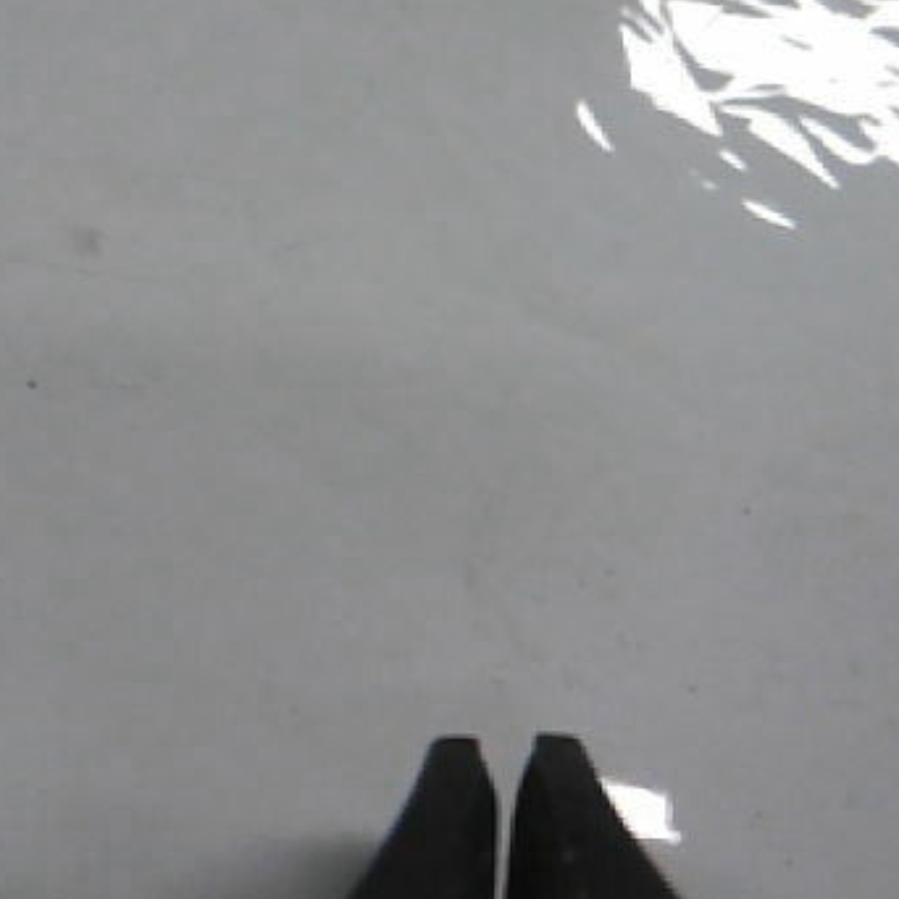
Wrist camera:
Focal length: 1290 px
How far are you from the board seen at column 461, row 358? Measure from the fingertips. (Unit: centimetres) Tell me briefly.
Roughly 6.2 centimeters.

